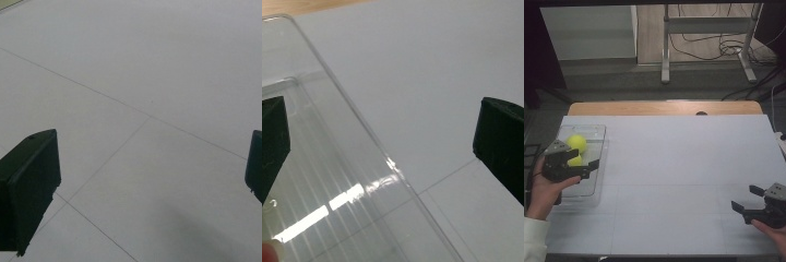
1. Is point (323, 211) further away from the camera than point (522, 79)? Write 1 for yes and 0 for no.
0
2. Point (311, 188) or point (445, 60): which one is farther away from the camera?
Probably point (445, 60).
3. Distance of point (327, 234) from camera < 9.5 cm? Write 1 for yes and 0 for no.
0
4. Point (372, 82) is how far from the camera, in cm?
Point (372, 82) sits about 27.4 cm away.
